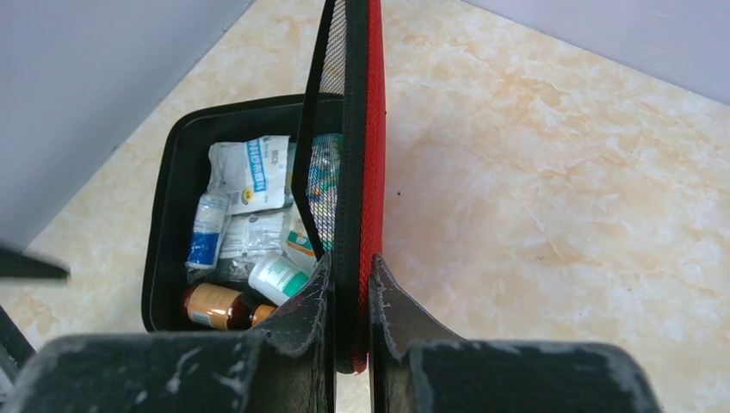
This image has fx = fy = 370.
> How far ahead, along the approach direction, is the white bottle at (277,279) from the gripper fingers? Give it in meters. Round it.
0.11
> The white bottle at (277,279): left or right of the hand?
left
